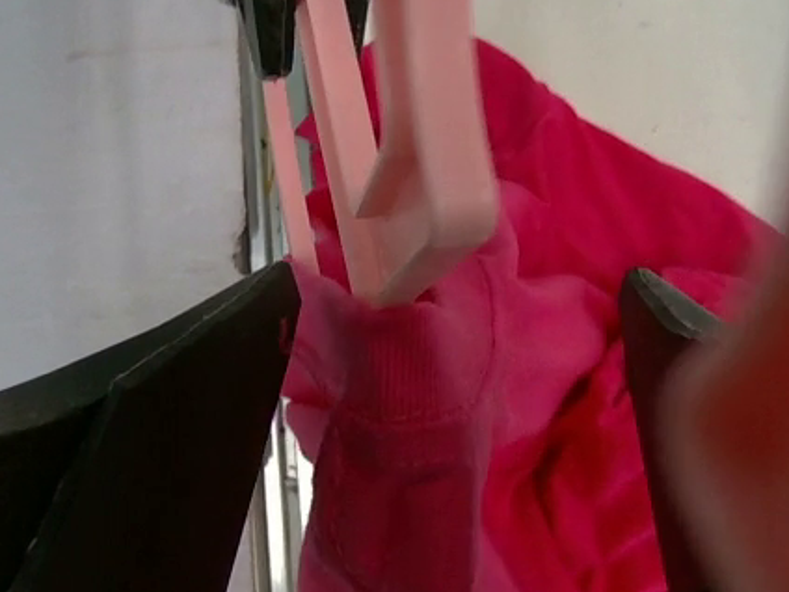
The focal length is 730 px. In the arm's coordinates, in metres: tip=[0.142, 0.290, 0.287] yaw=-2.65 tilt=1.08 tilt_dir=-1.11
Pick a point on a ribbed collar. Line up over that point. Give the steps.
Ribbed collar: pixel (432, 356)
Where the gripper would land: (457, 280)
Error right in the picture ~ -0.004 m
Error up in the picture ~ -0.015 m
Picture right, in the arm's axes = (cos(yaw), sin(yaw)) = (cos(-2.65), sin(-2.65)) = (-0.882, -0.472)
Picture up, in the arm's axes = (-sin(yaw), cos(yaw)) = (0.472, -0.882)
Move = error right * picture right + error up * picture up = -0.004 * (-0.882, -0.472) + (-0.015) * (0.472, -0.882) = (-0.004, 0.015) m
Target = tip + move = (0.142, 0.290) + (-0.004, 0.015) = (0.138, 0.305) m
Distance to move = sqrt((-0.004)**2 + 0.015**2) = 0.016 m
Lined up before the move (within 0.02 m)? 0.016 < 0.02, so yes
